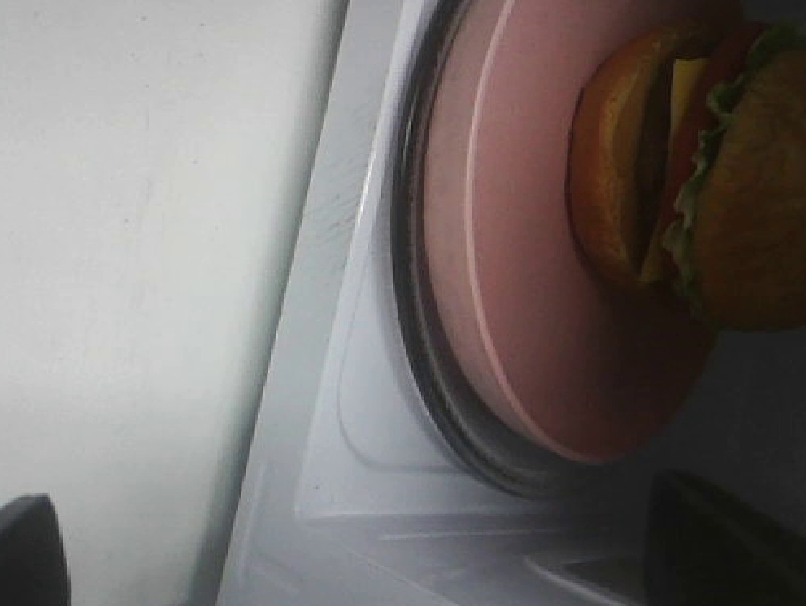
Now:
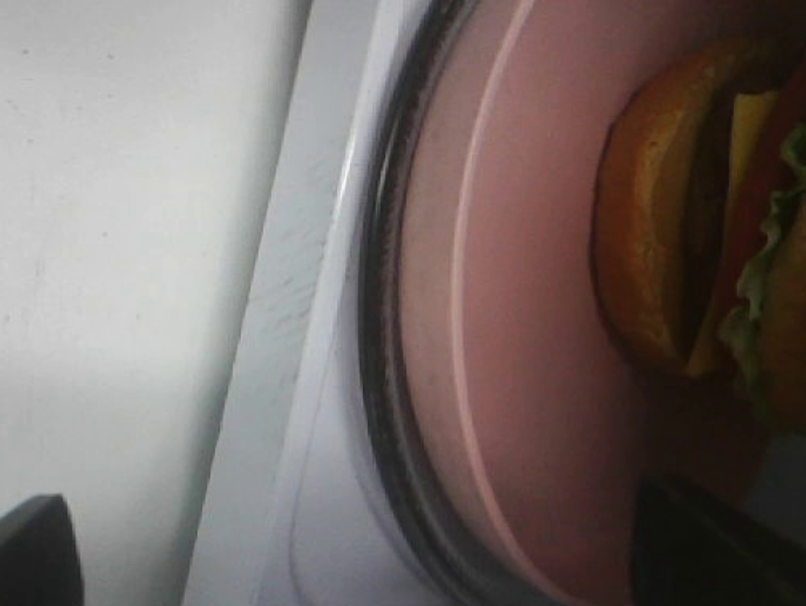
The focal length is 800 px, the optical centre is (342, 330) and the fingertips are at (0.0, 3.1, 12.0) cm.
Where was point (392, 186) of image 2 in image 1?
[417, 124]
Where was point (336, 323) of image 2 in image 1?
[374, 228]
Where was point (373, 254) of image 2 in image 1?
[402, 181]
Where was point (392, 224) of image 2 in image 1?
[417, 155]
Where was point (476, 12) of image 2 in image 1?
out of view
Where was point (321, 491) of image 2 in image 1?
[362, 355]
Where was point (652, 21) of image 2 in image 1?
[614, 6]
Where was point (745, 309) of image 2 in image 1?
[681, 221]
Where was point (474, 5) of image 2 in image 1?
out of view
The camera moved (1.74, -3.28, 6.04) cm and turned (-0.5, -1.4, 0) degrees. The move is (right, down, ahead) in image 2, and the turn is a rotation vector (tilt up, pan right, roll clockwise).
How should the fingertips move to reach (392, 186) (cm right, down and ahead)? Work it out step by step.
Same point in image 1: (417, 124)
Lens distortion: small
Corrected for the turn = (417, 124) rotated by (0.5, 1.4, 0) degrees = (437, 116)
Shift in y = 116 - 186 = -70 px
Pixels from centre = 116 - 330 = -214 px
Depth = (focal length * move down - pixels from centre * move ahead) / shift = (800 * (-3.28) - (-214) * 6.04) / (-70) = (-2624 - (-1292.56)) / (-70) = -1331.44 / (-70) = 19.0 cm
Right of the camera = (x - centre x) * depth / focal length = (392 - 342) * 19.0 / 800 = 1.2 cm
Down from the camera = (y - centre y) * depth / focal length = (186 - 330) * 19.0 / 800 = -3.4 cm
Offset = (right, down, depth) - fingertips = (1.2, -3.4, 19.0) - (0.0, 3.1, 12.0) = (1.2, -6.5, 7.0) cm
Is that point where the fingertips would close? no
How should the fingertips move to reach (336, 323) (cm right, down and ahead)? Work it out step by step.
Same point in image 1: (374, 228)
Lens distortion: small
Corrected for the turn = (374, 228) rotated by (0.5, 1.4, 0) degrees = (394, 221)
Shift in y = 221 - 323 = -102 px
Pixels from centre = 221 - 330 = -109 px
Depth = (focal length * move down - pixels from centre * move ahead) / shift = (800 * (-3.28) - (-109) * 6.04) / (-102) = (-2624 - (-658.36)) / (-102) = -1965.64 / (-102) = 19.3 cm
Right of the camera = (x - centre x) * depth / focal length = (336 - 342) * 19.3 / 800 = -0.1 cm
Down from the camera = (y - centre y) * depth / focal length = (323 - 330) * 19.3 / 800 = -0.2 cm
Offset = (right, down, depth) - fingertips = (-0.1, -0.2, 19.3) - (0.0, 3.1, 12.0) = (-0.1, -3.3, 7.3) cm
Is that point where the fingertips would close? no
